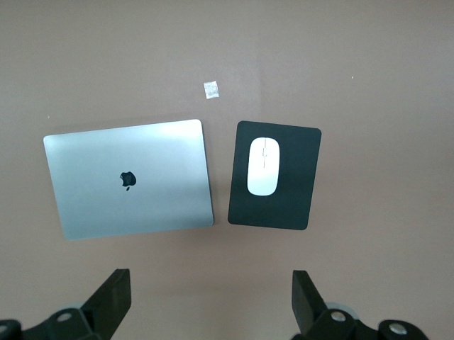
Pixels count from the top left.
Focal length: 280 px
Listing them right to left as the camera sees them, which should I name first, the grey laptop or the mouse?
the mouse
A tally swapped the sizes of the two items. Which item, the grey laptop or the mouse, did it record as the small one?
the grey laptop
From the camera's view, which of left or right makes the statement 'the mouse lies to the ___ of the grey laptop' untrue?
left
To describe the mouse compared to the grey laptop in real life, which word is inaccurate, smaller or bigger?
bigger
